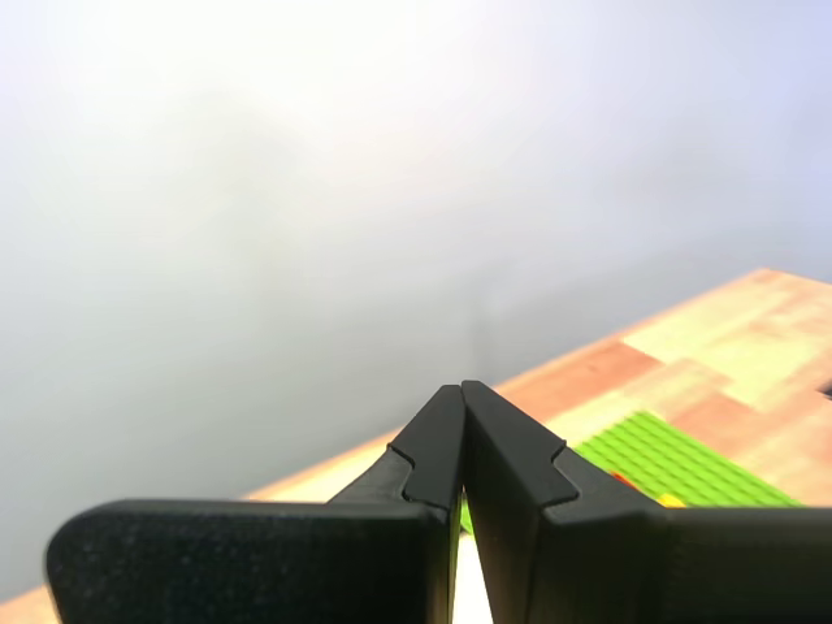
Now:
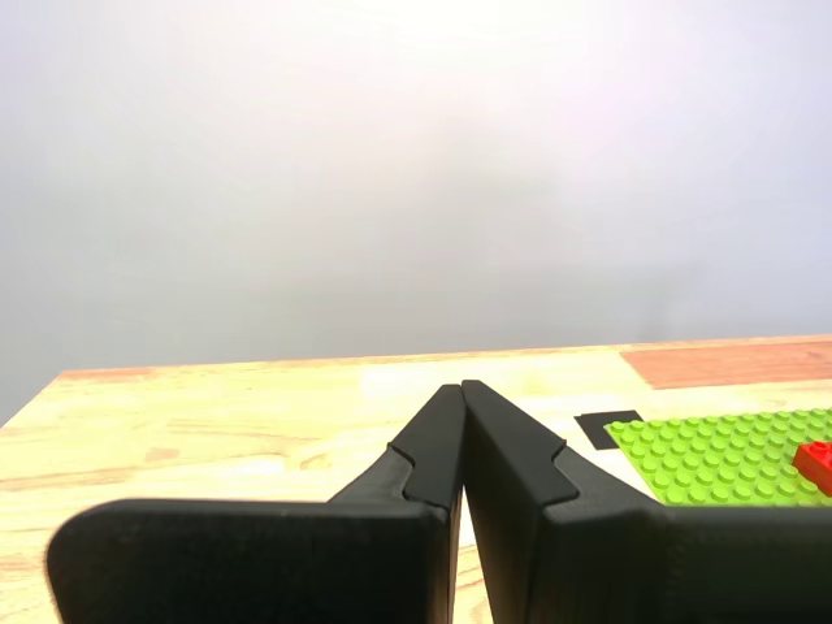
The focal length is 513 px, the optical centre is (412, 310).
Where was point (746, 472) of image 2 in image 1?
hidden
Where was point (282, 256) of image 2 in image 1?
[105, 377]
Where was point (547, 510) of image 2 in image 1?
on the gripper
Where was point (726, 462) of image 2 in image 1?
hidden
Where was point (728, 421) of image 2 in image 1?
hidden
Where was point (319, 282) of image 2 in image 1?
[154, 389]
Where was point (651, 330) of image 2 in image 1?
[479, 329]
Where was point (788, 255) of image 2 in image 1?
[565, 236]
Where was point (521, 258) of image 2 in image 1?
[350, 304]
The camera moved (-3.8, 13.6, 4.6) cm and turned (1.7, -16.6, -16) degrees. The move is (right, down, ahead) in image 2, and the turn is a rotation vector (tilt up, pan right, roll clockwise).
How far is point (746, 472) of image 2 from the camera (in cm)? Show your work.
Match in image 1: hidden, so can't triangulate
Estimated depth ≈ 35.2 cm
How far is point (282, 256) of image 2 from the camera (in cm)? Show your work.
Match in image 1: (105, 377)
Lens distortion: small
With the camera's turn undone = (105, 377) rotated by (-1.7, 16.6, 16) degrees = (272, 326)
Parallax in y = 326 - 256 = 70 px
Pixels from centre = 326 - 310 = 16 px
Depth = (focal length * move down - pixels from centre * move ahead) / parallax = (513 * 13.6 - 16 * 4.6) / 70 = (6976.8 - 73.6) / 70 = 6903.2 / 70 = 98.6 cm
